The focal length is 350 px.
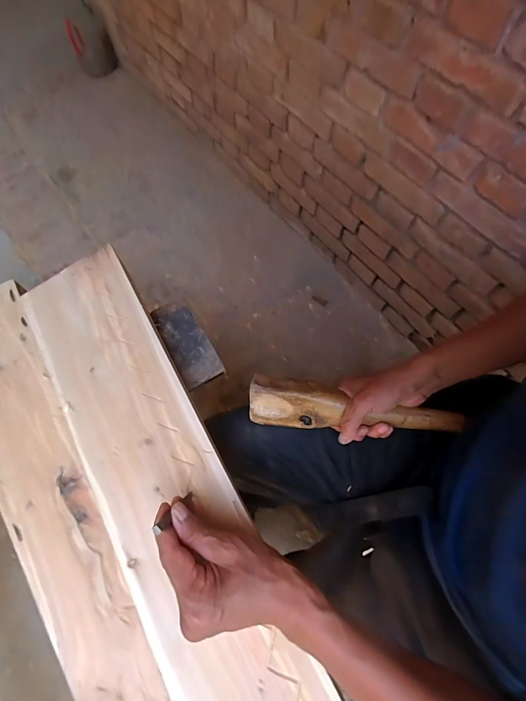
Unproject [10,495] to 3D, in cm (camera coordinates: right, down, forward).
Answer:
(-28.1, 16.1, 39.2)

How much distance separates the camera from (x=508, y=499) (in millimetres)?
305

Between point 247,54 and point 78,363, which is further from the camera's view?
point 247,54

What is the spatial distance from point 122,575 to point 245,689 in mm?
157

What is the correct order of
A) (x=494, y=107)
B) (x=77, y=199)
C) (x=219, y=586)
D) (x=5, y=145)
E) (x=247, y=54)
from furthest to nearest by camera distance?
1. (x=5, y=145)
2. (x=77, y=199)
3. (x=247, y=54)
4. (x=494, y=107)
5. (x=219, y=586)

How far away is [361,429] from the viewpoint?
46.9 centimetres

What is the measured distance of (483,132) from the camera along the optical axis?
24.83 inches

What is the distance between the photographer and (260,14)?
912mm

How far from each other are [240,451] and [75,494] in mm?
210

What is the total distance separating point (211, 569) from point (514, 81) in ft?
2.58

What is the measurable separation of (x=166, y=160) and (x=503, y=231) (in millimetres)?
1348

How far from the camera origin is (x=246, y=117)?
121.4cm

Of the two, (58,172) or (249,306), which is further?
(58,172)

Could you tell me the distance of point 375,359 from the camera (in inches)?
43.81

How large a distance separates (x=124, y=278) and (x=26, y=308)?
0.14m

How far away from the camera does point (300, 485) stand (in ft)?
1.68

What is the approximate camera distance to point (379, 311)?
1.18 m

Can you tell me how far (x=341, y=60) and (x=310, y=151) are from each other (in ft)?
0.91

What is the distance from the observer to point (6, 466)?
0.41m

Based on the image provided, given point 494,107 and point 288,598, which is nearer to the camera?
point 288,598

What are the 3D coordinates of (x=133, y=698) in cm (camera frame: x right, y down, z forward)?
(-11.9, 32.2, 32.6)

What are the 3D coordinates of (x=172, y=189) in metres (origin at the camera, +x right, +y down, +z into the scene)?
(-0.394, -0.701, 1.534)

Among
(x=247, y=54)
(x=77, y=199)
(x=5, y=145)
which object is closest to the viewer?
(x=247, y=54)
